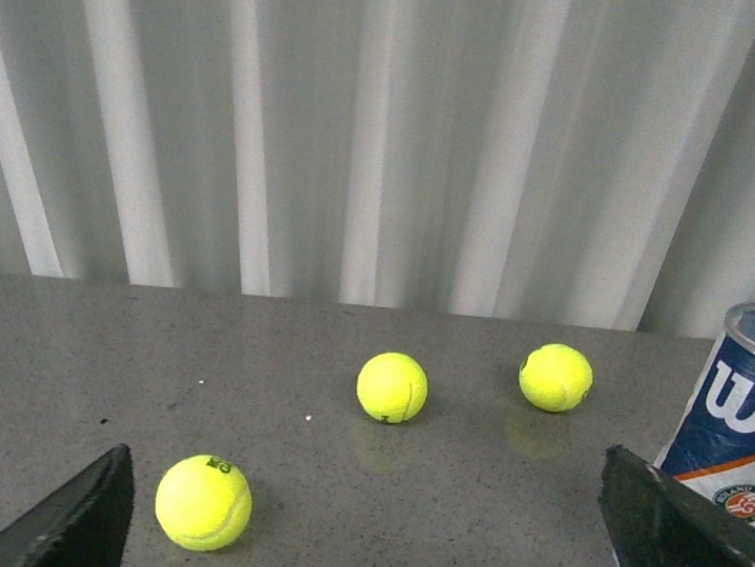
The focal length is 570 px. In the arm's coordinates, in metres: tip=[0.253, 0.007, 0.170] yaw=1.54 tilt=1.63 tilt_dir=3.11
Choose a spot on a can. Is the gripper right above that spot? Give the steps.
Can: at (730, 413)
Going straight down, the gripper lands: below the image
Offset right in the image ≈ 0.222 m
Offset up in the image ≈ 0.178 m
Image right, in the arm's axes = (cos(yaw), sin(yaw)) = (cos(1.54), sin(1.54)) = (0.031, 1.000)
Image up, in the arm's axes = (-sin(yaw), cos(yaw)) = (-1.000, 0.031)
Move = offset right × image right + offset up × image up = 0.222 × (0.031, 1.000) + 0.178 × (-1.000, 0.031) = (-0.171, 0.228) m
New position = tip + move = (0.253, 0.007) + (-0.171, 0.228) = (0.082, 0.235) m
Distance to move = √((-0.171)² + 0.228²) = 0.285 m
Lined up (within 0.02 m)? 0.285 ≥ 0.02, so no
